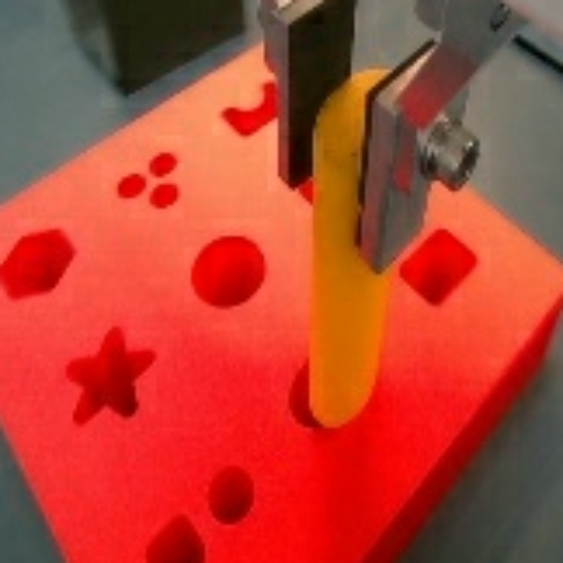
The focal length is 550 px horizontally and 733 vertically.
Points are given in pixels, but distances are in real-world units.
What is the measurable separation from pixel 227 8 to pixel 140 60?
0.267ft

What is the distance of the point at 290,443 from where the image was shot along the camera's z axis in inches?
8.50

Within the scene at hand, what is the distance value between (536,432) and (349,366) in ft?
0.452

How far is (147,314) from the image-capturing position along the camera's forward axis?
254mm

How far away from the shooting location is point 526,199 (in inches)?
13.86

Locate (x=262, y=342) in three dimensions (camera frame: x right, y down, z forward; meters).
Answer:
(-0.008, 0.020, 0.242)

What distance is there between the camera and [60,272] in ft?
0.980

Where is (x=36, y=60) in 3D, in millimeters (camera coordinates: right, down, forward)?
(-204, -138, 468)

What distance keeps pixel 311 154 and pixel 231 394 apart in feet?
0.342

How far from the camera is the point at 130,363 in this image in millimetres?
249

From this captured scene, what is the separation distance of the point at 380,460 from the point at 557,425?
116 mm

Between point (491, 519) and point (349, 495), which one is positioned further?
point (491, 519)

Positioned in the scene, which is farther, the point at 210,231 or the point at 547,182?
the point at 547,182

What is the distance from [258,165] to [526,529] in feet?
0.636

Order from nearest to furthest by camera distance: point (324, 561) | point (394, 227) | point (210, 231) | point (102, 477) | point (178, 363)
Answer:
point (394, 227)
point (324, 561)
point (102, 477)
point (178, 363)
point (210, 231)

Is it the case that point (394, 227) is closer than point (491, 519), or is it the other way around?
point (394, 227)

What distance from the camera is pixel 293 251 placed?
0.269m

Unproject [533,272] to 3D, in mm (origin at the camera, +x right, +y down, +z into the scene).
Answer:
(121, -3, 255)

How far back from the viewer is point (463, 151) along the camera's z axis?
0.103 m

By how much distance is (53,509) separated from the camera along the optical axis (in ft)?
0.680

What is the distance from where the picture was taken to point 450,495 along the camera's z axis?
251mm

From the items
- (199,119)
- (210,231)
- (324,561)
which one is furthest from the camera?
(199,119)

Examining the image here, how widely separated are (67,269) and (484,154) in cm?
27.7
